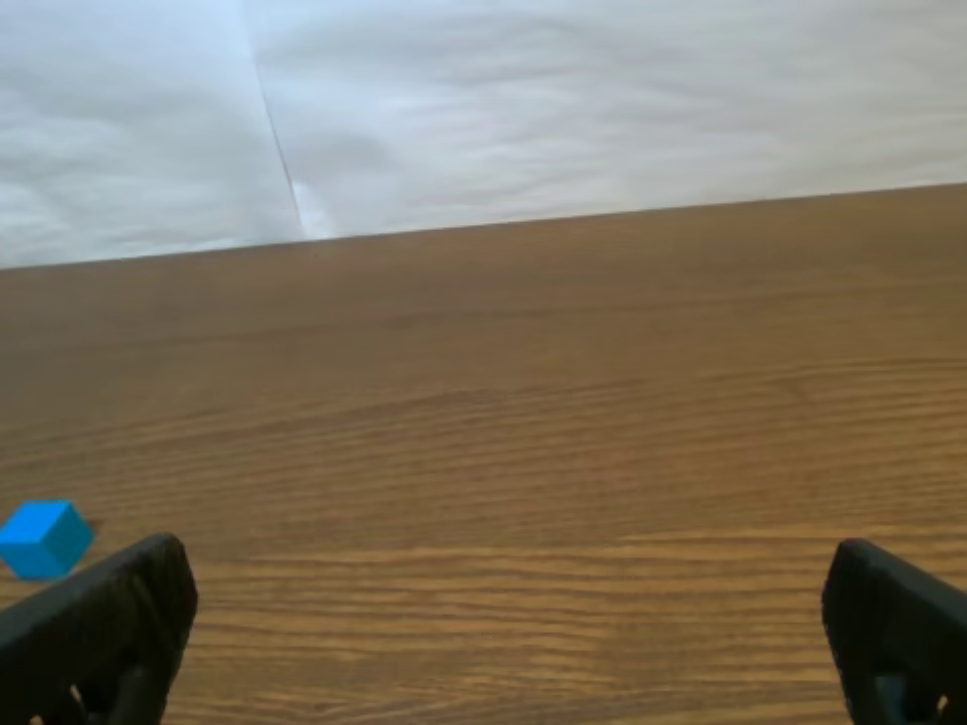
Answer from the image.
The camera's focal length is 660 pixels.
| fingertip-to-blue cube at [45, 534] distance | 31.1 cm |
